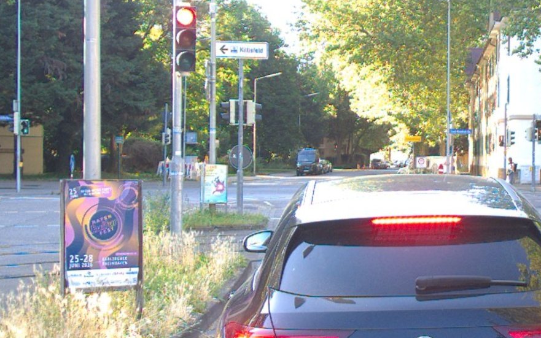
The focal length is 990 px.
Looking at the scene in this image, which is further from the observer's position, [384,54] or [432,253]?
[384,54]

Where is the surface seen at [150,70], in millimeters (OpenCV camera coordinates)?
(-7377, -5832, 63130)

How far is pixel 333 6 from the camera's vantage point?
65.3 m

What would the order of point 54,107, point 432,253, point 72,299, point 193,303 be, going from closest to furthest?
point 432,253
point 72,299
point 193,303
point 54,107

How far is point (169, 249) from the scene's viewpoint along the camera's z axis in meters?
13.1

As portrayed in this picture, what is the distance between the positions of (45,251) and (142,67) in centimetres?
4587

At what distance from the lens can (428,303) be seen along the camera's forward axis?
145 inches

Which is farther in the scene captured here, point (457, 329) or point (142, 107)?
point (142, 107)

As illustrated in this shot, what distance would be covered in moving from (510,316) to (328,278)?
0.71 meters

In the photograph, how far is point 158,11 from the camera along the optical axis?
6271 cm

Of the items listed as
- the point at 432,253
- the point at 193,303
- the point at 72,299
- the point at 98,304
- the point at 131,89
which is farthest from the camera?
the point at 131,89

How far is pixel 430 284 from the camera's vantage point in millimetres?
3650

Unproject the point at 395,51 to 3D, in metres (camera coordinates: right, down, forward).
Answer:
(8.16, -7.32, 64.41)

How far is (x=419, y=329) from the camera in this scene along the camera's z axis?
353 centimetres

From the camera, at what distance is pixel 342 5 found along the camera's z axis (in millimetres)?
64825

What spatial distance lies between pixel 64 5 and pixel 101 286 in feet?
177

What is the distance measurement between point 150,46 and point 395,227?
59.7 m

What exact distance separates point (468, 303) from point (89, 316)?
182 inches

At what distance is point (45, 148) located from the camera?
257ft

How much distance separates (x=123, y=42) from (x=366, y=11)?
14.8 metres

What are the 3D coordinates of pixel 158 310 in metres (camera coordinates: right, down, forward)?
(-0.88, 1.08, 8.13)

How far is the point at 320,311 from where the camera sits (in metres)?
3.66

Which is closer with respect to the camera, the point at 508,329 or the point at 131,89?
the point at 508,329
